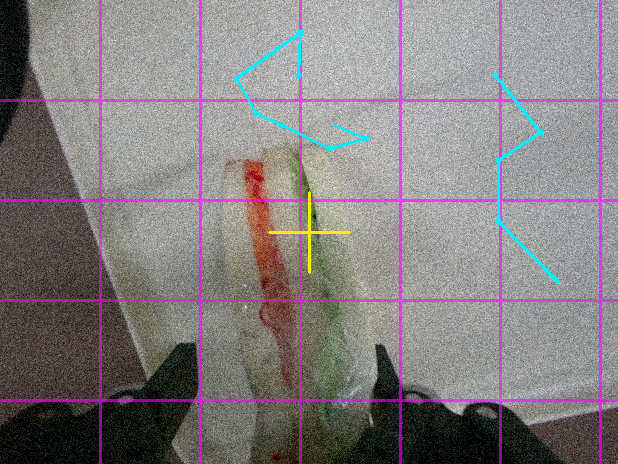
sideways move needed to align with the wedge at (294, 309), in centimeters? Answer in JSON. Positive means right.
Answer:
{"right_cm": 0.6}
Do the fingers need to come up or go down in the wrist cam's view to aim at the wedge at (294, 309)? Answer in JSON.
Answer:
{"answer": "up"}
